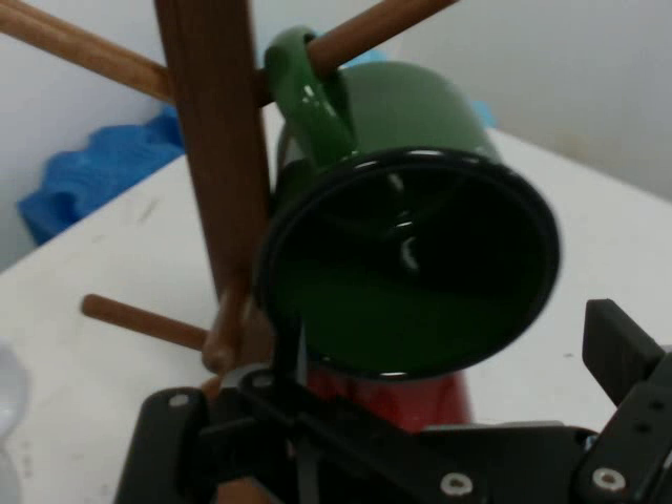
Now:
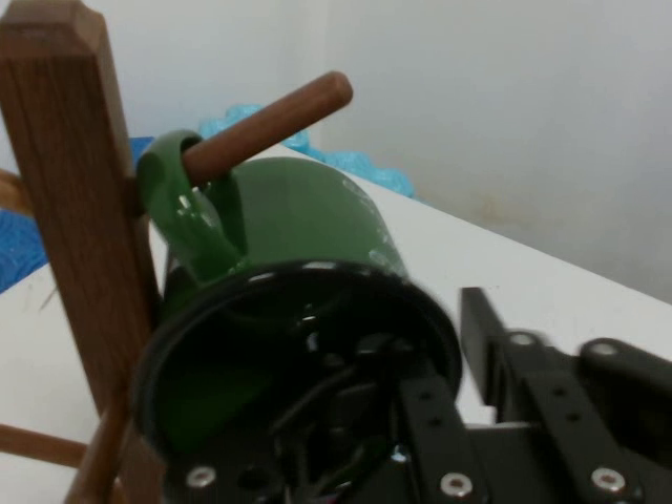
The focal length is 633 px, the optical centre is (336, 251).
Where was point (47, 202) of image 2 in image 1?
[187, 88]
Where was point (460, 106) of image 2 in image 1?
[548, 35]
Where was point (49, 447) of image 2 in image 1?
[168, 326]
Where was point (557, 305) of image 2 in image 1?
[641, 238]
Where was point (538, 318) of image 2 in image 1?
[620, 251]
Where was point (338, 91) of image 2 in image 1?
out of view
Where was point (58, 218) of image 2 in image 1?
[195, 105]
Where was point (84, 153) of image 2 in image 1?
[223, 41]
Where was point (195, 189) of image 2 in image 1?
[318, 80]
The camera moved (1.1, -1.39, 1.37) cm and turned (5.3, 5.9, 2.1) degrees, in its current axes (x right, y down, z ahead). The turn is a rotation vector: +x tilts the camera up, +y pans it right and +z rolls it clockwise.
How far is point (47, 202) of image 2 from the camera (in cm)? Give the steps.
Match in image 1: (187, 88)
Lens distortion: small
With the camera's turn undone = (187, 88) rotated by (-5.3, -5.9, -2.1) degrees = (115, 152)
Disparity in x = 115 - 47 = 68 px
Pixels from centre = 115 - 336 = -221 px
Depth = (focal length · move right - pixels from centre · move ahead) / disparity = (633 · 1.1 - (-221) · 1.37) / 68 = (696.3 - (-302.77)) / 68 = 999.07 / 68 = 14.7 cm
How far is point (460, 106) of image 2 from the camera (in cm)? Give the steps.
Match in image 1: (548, 35)
Lens distortion: small
With the camera's turn undone = (548, 35) rotated by (-5.3, -5.9, -2.1) degrees = (467, 98)
Disparity in y = 98 - 106 = -8 px, too small to triangulate
Estimated depth ≈ 92.5 cm
